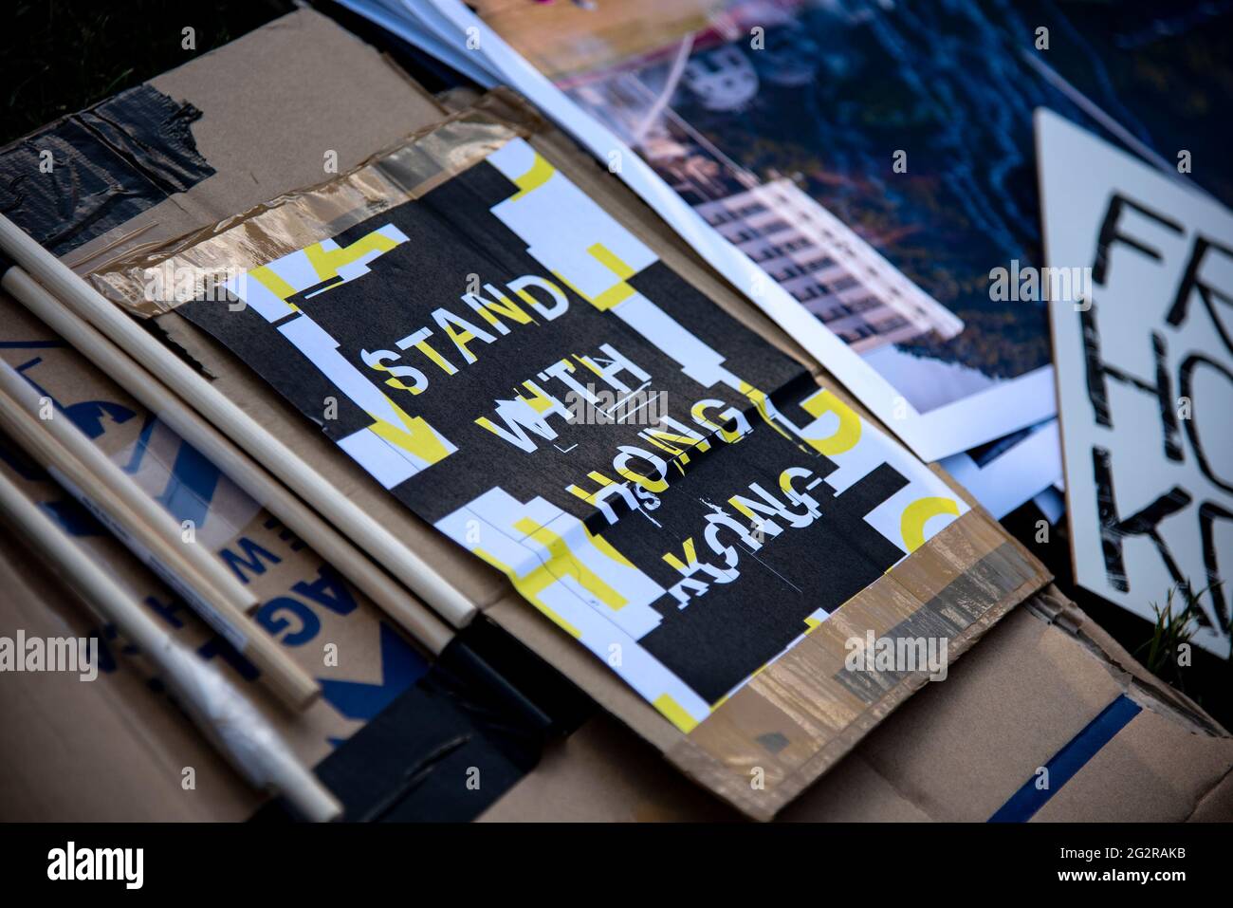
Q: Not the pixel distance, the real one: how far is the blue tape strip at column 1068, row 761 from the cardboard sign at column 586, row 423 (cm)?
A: Somewhere around 29.0 cm.
